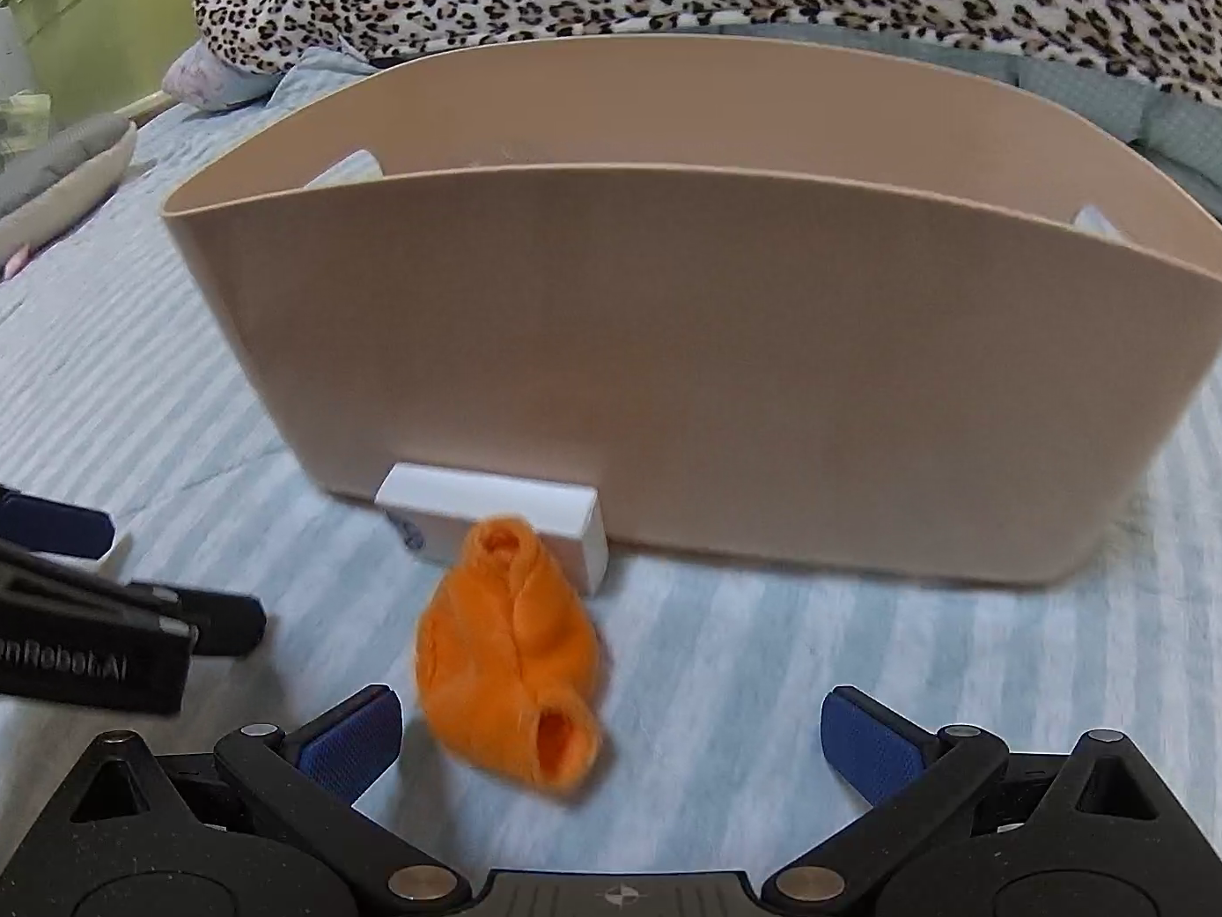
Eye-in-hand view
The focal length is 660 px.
**Planning a pinch grasp: is the orange sock at pixel 510,653 narrower than the 76 millimeters finger gap?**
Yep.

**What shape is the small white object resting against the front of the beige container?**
It is a rectangular block shape with straight edges.

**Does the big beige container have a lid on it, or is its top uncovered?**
Its top is uncovered, with no lid on it.

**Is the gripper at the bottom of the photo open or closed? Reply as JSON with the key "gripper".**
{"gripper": "open"}

**I'd like to know which is nearer the camera: the beige plastic tub at pixel 695,361 or the small white box at pixel 466,494.**
The beige plastic tub.

